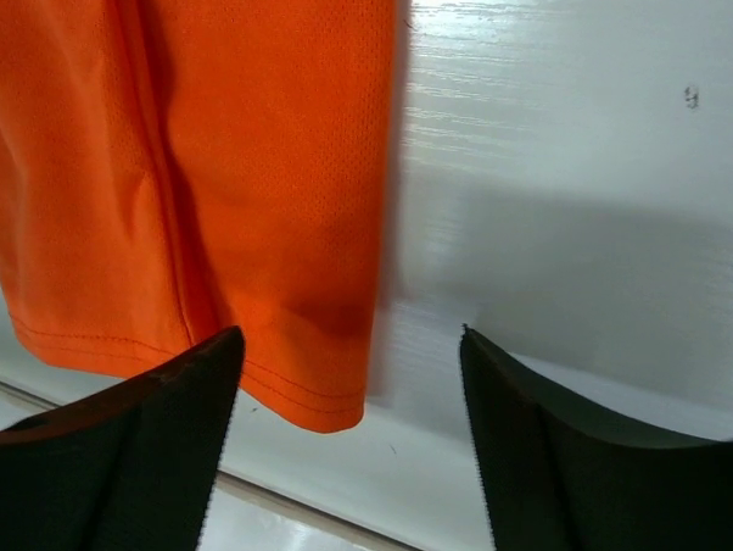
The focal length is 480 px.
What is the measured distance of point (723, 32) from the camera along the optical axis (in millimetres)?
98

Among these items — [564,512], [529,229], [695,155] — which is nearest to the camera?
[564,512]

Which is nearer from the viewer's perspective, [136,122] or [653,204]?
[653,204]

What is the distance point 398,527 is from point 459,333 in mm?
109

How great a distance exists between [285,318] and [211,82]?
0.258 feet

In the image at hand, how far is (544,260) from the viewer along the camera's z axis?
134 mm

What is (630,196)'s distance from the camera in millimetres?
118

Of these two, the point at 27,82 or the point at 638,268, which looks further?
the point at 27,82

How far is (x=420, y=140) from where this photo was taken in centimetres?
13.3

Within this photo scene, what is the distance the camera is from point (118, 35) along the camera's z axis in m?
0.139

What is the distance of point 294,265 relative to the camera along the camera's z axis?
15.7 centimetres

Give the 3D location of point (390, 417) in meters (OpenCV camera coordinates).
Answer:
(0.009, 0.054, 0.183)

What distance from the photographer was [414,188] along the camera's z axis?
0.139m

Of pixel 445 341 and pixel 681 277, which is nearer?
pixel 681 277

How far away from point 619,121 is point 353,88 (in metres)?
0.067

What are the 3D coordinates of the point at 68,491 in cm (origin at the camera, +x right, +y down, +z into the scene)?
(-4.1, 3.0, 6.5)

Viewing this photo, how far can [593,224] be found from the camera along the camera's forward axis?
0.409ft

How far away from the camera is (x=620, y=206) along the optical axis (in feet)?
0.394

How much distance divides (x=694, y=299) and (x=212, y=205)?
145mm

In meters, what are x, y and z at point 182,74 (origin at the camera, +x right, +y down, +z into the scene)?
(-0.056, -0.061, 0.146)

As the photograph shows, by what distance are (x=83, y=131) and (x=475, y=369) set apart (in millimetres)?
149

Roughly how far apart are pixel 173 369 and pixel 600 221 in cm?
11.2

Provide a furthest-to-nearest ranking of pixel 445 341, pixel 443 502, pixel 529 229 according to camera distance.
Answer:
pixel 443 502 > pixel 445 341 > pixel 529 229
